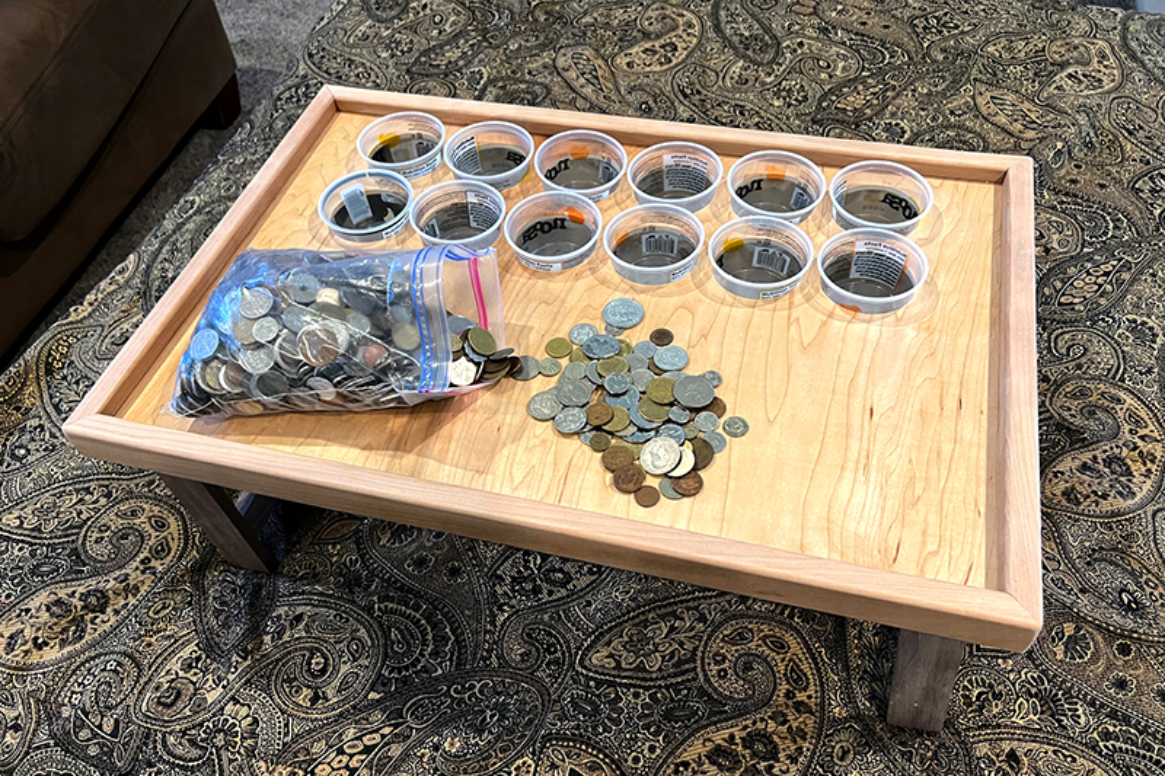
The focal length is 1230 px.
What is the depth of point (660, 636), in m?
1.057
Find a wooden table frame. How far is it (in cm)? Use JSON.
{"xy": [626, 537], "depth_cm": 84.5}
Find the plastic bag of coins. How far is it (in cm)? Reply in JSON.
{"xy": [345, 334], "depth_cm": 90.7}
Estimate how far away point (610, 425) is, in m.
0.919
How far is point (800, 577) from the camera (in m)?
0.820
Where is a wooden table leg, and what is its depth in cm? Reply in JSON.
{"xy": [227, 521], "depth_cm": 104.7}
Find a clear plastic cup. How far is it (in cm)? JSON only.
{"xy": [759, 256], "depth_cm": 101.7}
